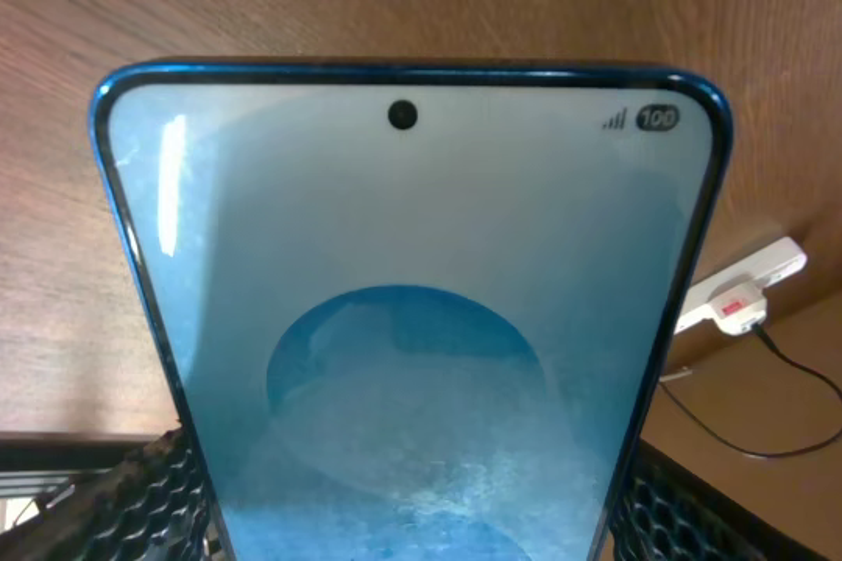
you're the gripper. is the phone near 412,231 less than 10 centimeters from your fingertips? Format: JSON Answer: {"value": true}
